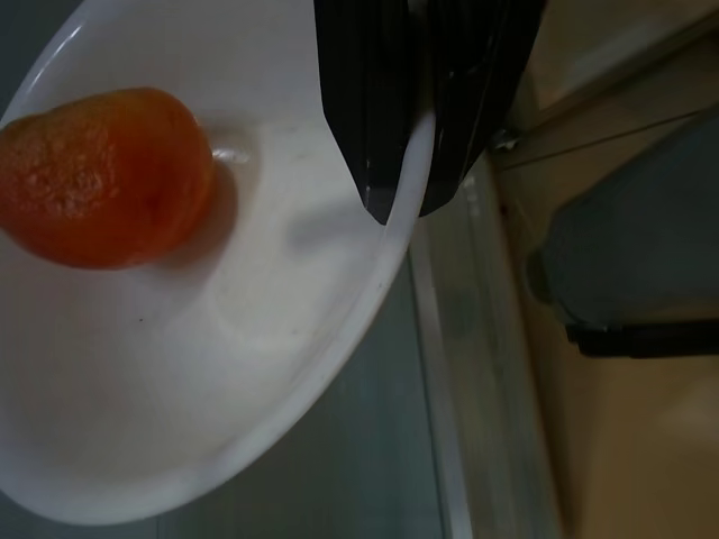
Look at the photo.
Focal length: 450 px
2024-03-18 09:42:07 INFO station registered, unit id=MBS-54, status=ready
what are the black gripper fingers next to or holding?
the black gripper fingers are holding the rim of the white bowl.
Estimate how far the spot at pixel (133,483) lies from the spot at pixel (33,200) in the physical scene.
about 76 mm
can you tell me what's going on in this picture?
a black gripper is pinching the rim of a white bowl with a reddish-orange, roundish item in it, with a grey object off to the right over a tan surface.
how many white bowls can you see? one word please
one
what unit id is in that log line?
MBS-54
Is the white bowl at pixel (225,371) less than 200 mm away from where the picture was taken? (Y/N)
Y
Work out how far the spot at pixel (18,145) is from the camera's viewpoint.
about 116 mm
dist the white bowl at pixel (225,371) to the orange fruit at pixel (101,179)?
about 63 mm
